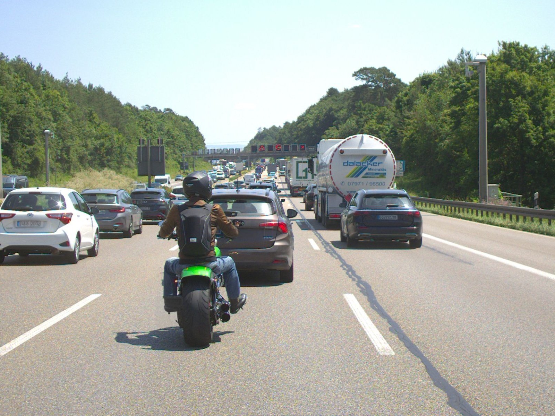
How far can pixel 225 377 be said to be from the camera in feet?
31.5

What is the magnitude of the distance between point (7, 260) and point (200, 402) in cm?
1520

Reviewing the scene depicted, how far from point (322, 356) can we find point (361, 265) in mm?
12172

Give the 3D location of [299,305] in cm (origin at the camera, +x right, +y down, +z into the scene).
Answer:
(28, 123, 1516)

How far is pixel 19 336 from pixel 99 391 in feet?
11.2

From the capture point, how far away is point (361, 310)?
14591mm

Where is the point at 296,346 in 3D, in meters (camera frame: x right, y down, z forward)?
(0.18, 1.30, 11.28)

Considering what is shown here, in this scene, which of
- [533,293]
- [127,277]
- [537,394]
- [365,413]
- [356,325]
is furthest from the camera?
[127,277]

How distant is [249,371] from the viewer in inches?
386

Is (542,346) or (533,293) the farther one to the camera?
(533,293)

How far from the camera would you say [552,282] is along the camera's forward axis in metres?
19.1

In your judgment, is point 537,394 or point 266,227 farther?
point 266,227

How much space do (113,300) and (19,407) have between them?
7.55 metres

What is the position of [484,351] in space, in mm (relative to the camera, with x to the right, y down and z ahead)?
(1931, 1333, 11101)

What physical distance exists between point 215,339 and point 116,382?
162cm

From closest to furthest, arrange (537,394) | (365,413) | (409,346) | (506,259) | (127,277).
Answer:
(365,413)
(537,394)
(409,346)
(127,277)
(506,259)

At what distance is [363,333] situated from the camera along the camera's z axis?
40.7 ft

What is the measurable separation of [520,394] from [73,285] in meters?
10.3

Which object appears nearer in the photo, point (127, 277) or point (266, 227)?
point (266, 227)

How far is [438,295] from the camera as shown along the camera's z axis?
655 inches

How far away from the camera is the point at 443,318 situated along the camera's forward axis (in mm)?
13726

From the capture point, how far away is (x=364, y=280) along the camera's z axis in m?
19.2

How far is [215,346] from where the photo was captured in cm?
1078
